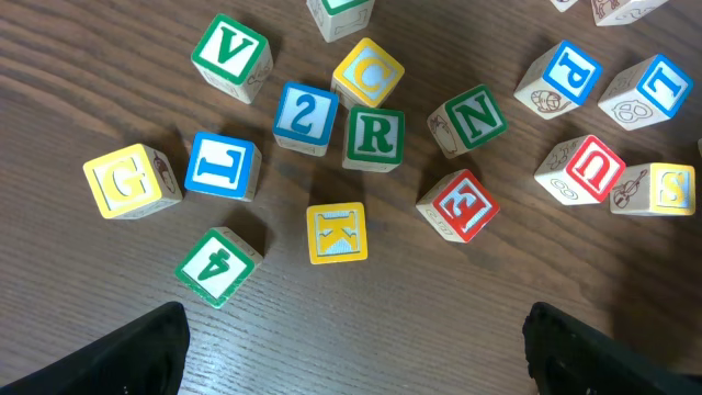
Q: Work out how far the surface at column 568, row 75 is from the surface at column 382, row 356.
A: 0.199 m.
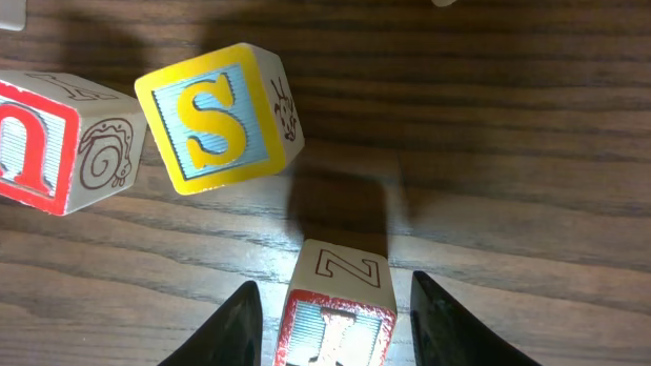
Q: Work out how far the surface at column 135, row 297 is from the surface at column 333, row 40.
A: 0.118 m.
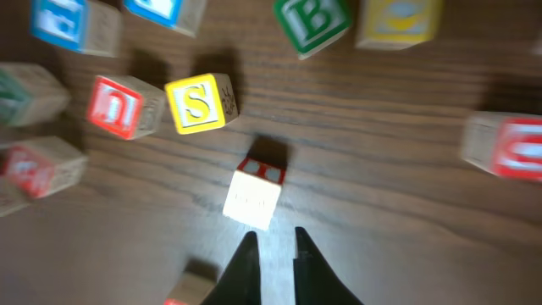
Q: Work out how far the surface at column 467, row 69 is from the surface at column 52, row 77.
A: 0.272 m.
